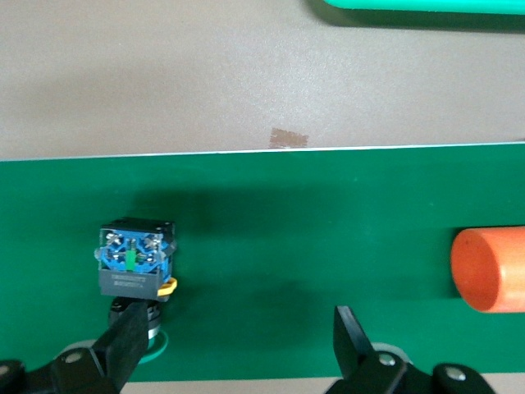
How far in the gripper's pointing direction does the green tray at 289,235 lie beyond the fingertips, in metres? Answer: Roughly 0.031 m.
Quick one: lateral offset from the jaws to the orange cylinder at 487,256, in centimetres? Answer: I'd say 12.9 cm right.
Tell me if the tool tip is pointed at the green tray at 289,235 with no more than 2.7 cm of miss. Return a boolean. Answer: false
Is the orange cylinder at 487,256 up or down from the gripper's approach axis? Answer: The gripper should go up.
